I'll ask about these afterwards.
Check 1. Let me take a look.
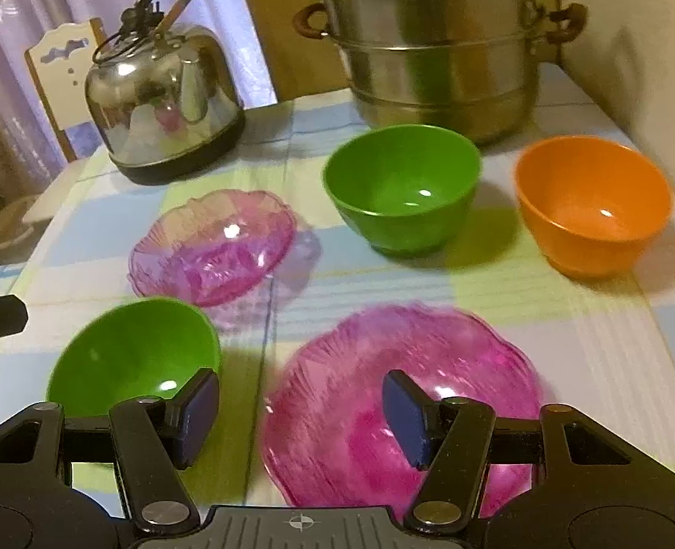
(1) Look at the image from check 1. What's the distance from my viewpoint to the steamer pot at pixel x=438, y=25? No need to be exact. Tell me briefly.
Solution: 42 centimetres.
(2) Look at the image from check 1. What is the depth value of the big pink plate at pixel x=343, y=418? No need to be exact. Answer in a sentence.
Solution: It's about 32 centimetres away.
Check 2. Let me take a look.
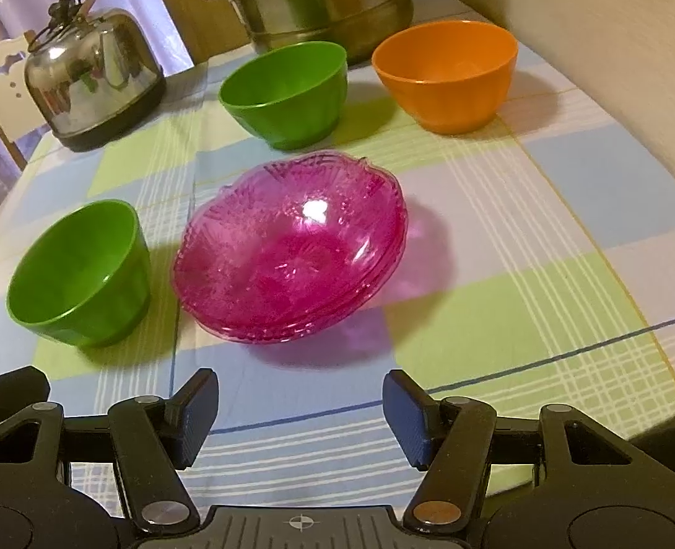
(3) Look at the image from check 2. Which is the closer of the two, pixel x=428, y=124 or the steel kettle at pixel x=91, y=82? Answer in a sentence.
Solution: The closer one is pixel x=428, y=124.
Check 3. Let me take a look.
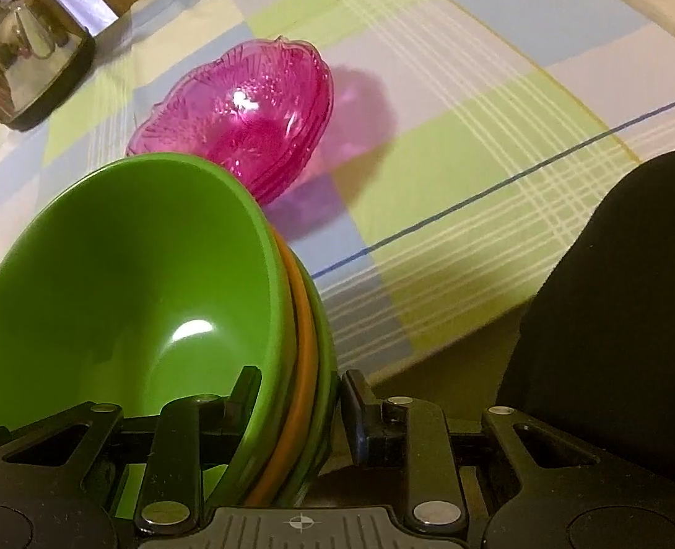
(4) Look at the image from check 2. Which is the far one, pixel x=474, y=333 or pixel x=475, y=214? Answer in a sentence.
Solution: My answer is pixel x=475, y=214.
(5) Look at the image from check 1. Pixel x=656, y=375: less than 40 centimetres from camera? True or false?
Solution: True
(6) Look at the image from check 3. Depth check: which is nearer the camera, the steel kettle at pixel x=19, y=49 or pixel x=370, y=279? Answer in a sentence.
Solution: It's pixel x=370, y=279.
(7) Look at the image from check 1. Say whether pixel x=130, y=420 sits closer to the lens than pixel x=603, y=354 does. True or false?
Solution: True
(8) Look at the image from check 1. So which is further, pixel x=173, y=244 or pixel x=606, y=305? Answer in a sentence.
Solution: Pixel x=173, y=244 is the more distant one.
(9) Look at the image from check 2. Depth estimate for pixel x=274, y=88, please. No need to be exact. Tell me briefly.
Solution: Approximately 52 centimetres.
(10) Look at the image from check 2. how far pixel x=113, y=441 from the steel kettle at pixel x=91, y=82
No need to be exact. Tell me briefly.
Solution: Estimated: 69 centimetres.
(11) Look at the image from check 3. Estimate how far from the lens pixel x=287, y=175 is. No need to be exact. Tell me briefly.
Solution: Estimated at 28 centimetres.
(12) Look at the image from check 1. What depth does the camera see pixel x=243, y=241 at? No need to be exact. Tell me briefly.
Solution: Maybe 49 centimetres.
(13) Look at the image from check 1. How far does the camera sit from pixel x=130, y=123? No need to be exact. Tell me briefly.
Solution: Depth: 56 centimetres.
